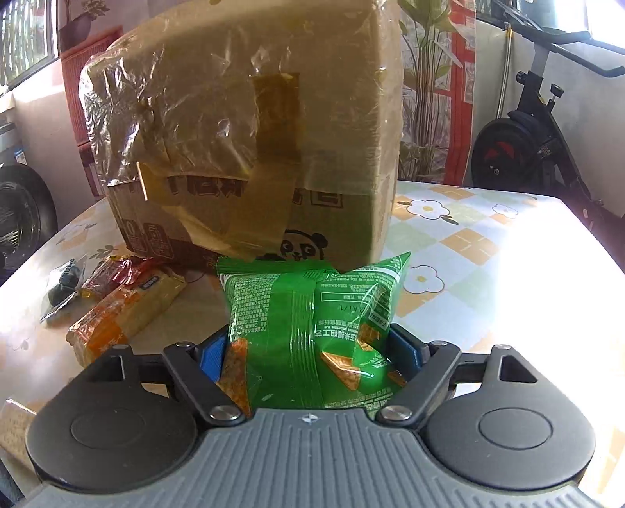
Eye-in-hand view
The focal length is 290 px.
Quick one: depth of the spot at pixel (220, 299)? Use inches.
9.6

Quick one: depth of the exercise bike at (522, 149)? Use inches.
32.5

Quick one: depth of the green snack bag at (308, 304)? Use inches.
4.4

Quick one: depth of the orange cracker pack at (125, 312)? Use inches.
7.8

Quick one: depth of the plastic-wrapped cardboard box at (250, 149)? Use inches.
6.6

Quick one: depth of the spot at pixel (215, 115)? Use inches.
6.4

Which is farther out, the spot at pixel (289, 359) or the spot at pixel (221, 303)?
spot at pixel (221, 303)

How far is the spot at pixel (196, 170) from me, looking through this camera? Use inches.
7.6

